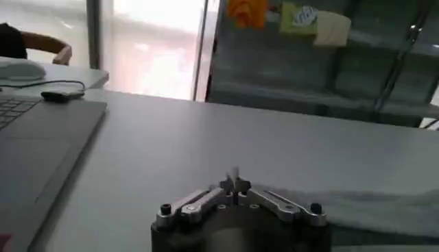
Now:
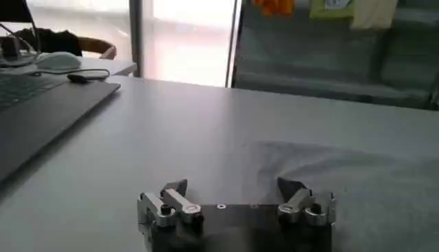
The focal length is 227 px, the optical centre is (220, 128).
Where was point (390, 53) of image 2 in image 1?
[342, 67]
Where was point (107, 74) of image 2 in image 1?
[82, 87]
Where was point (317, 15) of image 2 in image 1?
[286, 31]
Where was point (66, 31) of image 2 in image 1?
[5, 24]
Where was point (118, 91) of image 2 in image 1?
[106, 111]
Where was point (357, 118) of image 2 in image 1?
[339, 136]
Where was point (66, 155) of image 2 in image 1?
[79, 206]
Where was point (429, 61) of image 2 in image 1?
[371, 75]
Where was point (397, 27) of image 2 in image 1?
[350, 46]
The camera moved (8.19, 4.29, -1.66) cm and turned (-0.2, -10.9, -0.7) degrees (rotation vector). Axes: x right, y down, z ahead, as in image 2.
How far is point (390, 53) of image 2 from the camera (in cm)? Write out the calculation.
In image 1: (342, 67)
Lens distortion: small
With the camera's turn undone = (342, 67) rotated by (0.2, 10.9, 0.7) degrees = (406, 60)
Shift in x = 406 - 390 = 16 px
Pixels from centre = 406 - 220 = 186 px
Depth = (focal length * move right - pixels from centre * move ahead) / shift = (227 * 8.19 - 186 * (-1.66)) / 16 = (1859.13 - (-308.76)) / 16 = 2167.89 / 16 = 135.5 cm
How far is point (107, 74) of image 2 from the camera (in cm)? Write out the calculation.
In image 1: (82, 87)
Lens distortion: small
With the camera's turn undone = (82, 87) rotated by (0.2, 10.9, 0.7) degrees = (136, 89)
Shift in x = 136 - 107 = 29 px
Pixels from centre = 136 - 220 = -84 px
Depth = (focal length * move right - pixels from centre * move ahead) / shift = (227 * 8.19 - (-84) * (-1.66)) / 29 = (1859.13 - 139.44) / 29 = 1719.69 / 29 = 59.3 cm
